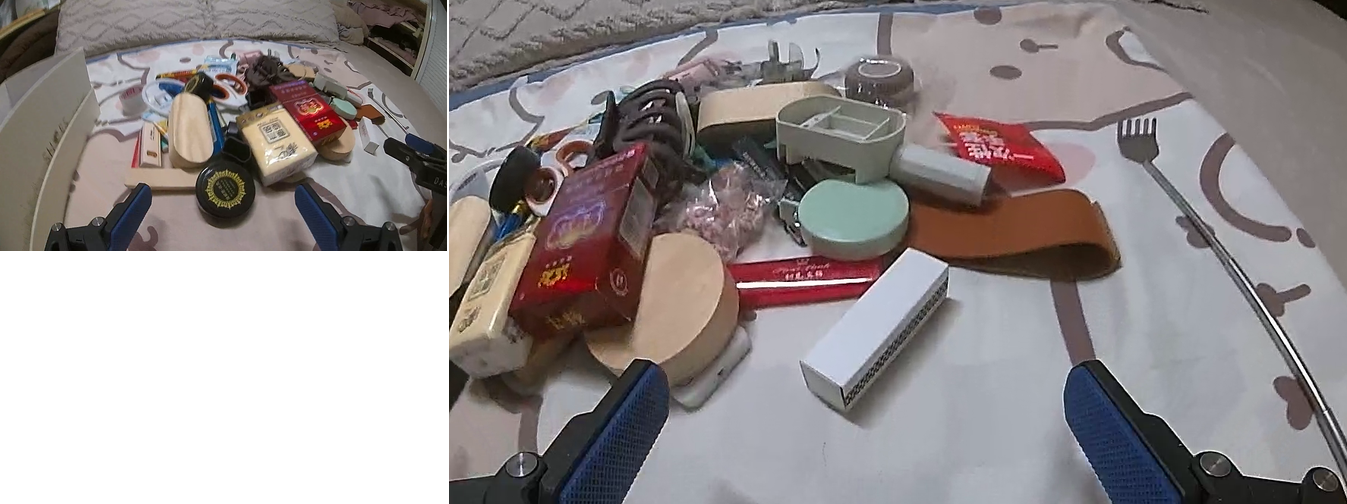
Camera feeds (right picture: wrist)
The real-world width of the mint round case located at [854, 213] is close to 1.9 inches.
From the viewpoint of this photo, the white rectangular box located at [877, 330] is 6.1 inches away.
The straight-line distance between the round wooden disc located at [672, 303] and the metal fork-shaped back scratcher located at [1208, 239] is 9.3 inches.
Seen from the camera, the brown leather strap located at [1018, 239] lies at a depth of 7.5 inches.
